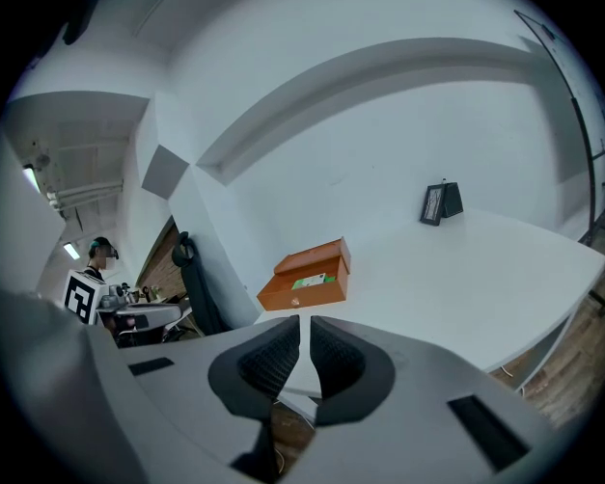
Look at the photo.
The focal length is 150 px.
The estimated distance from the spot at (375, 202) to the box seen at (309, 276) is 0.47 meters.
The box seen at (309, 276) sits 0.51 meters from the camera.
The direct distance between the spot at (210, 305) and the spot at (256, 196) works out to 0.69 meters.
The front-to-back separation from the spot at (413, 255) back to the spot at (361, 134) is 0.20 meters.
